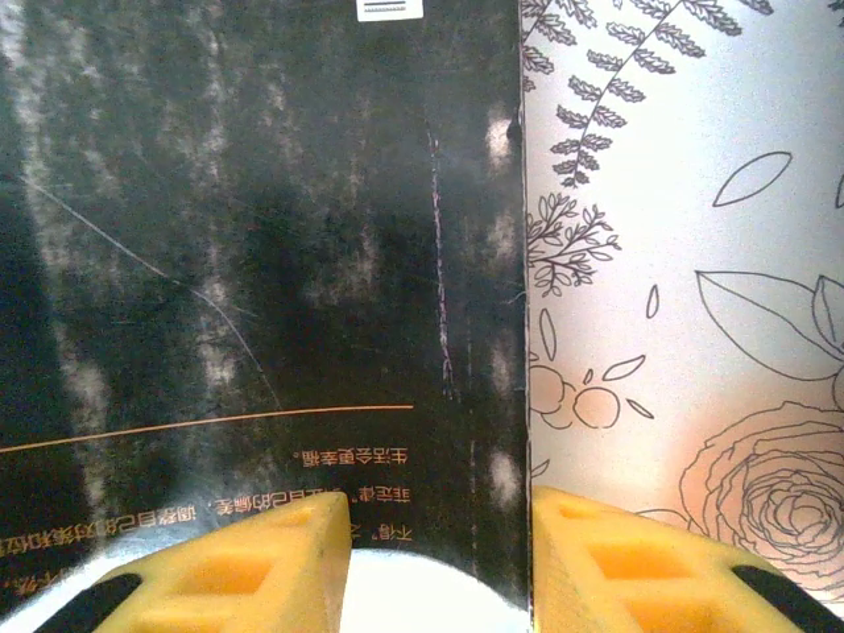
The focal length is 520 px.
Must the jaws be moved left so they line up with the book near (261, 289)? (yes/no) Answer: yes
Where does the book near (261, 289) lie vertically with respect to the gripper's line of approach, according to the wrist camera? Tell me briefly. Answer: Should be 0.04 m up.
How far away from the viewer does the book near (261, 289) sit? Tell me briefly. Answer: The book near (261, 289) sits about 0.09 m away.
